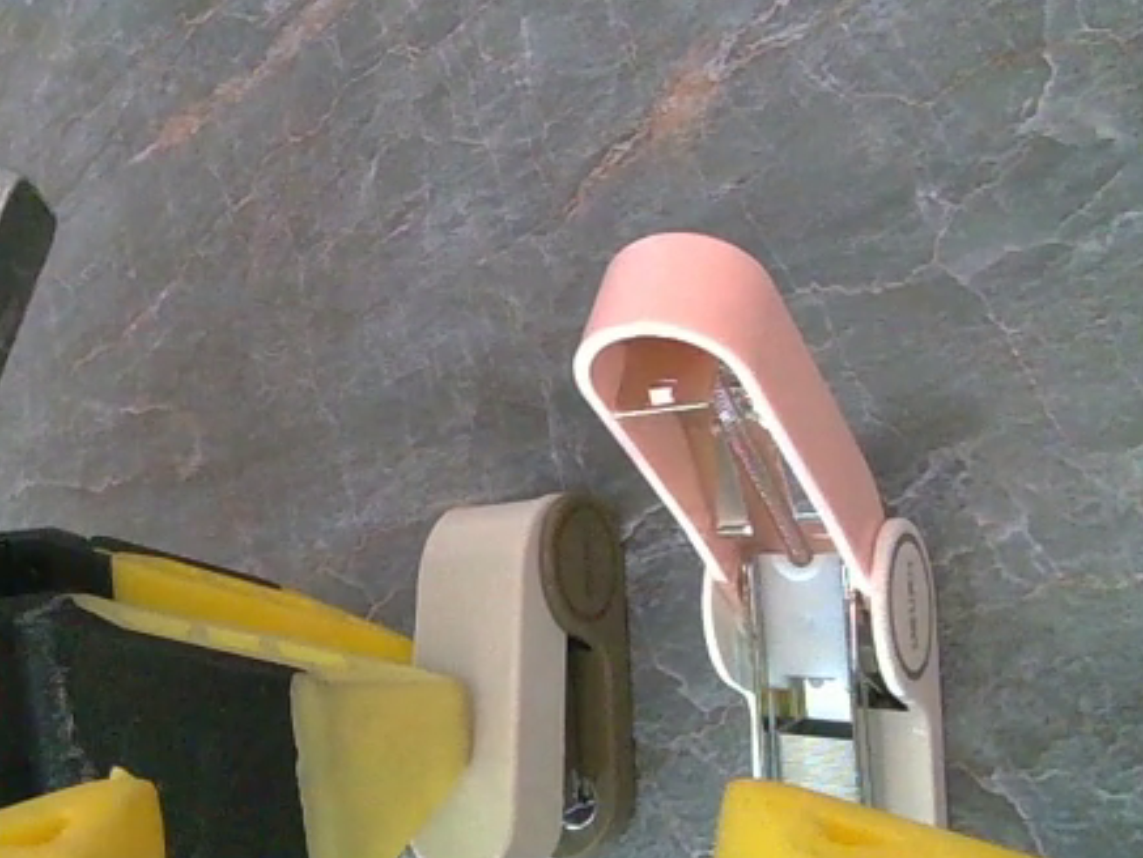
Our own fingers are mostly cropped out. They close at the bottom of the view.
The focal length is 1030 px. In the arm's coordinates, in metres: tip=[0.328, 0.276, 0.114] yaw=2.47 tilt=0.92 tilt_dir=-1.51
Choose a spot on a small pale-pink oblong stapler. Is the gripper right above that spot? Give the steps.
Small pale-pink oblong stapler: at (697, 372)
Spot straight below the gripper: (789, 753)
Gap right in the picture ≈ 0.011 m, after correcting for the viewing angle (in raw pixels, the point is left of the landing spot)
Gap up in the picture ≈ 0.047 m
Picture right, in the arm's axes = (cos(yaw), sin(yaw)) = (cos(2.47), sin(2.47)) = (-0.783, 0.622)
Picture up, in the arm's axes = (-sin(yaw), cos(yaw)) = (-0.622, -0.783)
Move = gap right × picture right + gap up × picture up = 0.011 × (-0.783, 0.622) + 0.047 × (-0.622, -0.783) = (-0.038, -0.030) m
New position = tip + move = (0.328, 0.276) + (-0.038, -0.030) = (0.290, 0.246) m
Distance to move = √((-0.038)² + (-0.030)²) = 0.048 m
Lined up (within 0.02 m)? 0.048 ≥ 0.02, so no
